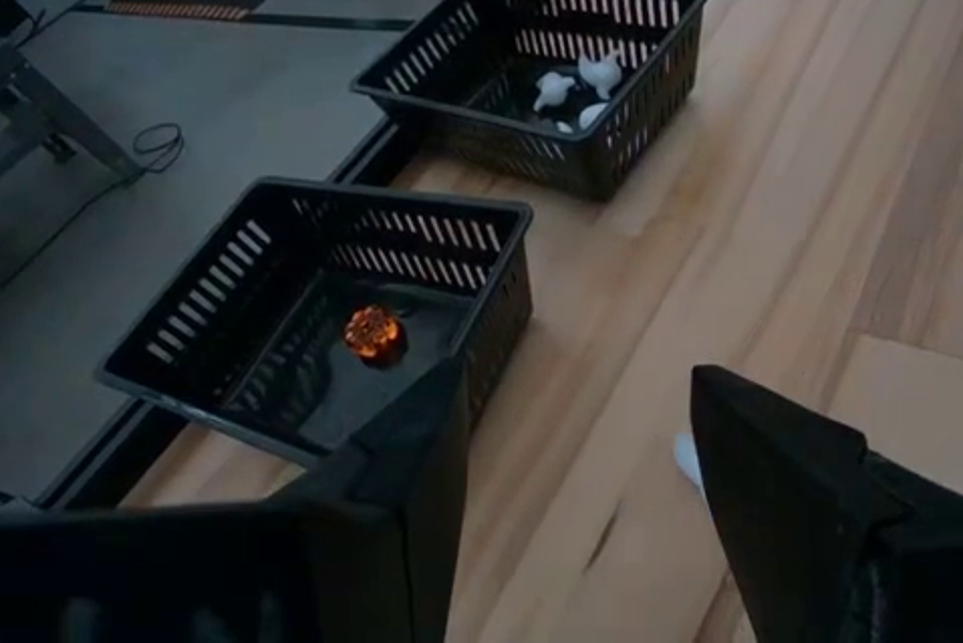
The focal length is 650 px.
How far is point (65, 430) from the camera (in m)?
1.562
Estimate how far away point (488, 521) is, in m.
0.225
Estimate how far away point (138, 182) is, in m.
2.247
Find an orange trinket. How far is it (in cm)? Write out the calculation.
Pixel: (373, 337)
Edges: (356, 356), (396, 316)
Size in the image = sqrt((396 - 356)**2 + (356 - 316)**2) = 57 px
Physical size ~ 2.4 cm
Distance from the camera = focal length * physical size / size in the image = 650 * 2.4 / 57 = 27.4 cm
